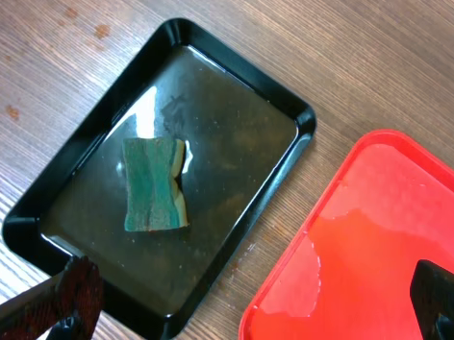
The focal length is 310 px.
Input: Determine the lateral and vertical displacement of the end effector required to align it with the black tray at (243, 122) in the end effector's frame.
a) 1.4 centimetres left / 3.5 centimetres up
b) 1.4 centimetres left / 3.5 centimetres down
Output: b) 1.4 centimetres left / 3.5 centimetres down
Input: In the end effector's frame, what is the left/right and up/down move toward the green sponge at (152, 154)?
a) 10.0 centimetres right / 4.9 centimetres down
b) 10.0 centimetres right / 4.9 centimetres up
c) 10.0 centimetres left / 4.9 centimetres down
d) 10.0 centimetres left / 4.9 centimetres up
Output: c) 10.0 centimetres left / 4.9 centimetres down
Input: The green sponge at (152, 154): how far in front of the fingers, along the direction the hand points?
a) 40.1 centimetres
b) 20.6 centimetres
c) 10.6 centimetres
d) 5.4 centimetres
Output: b) 20.6 centimetres
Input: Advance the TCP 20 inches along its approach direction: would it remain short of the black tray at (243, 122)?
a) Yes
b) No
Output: b) No
